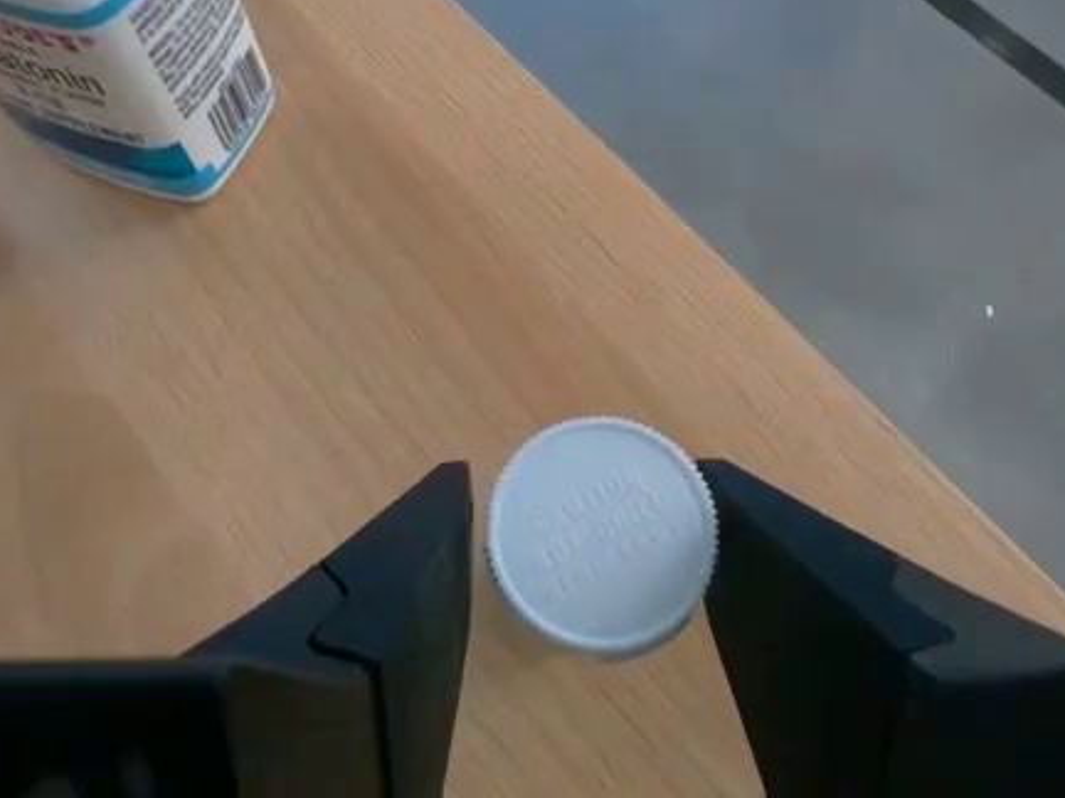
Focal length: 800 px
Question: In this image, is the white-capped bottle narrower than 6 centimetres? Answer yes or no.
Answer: yes

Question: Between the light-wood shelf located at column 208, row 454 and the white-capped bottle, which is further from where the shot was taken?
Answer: the light-wood shelf

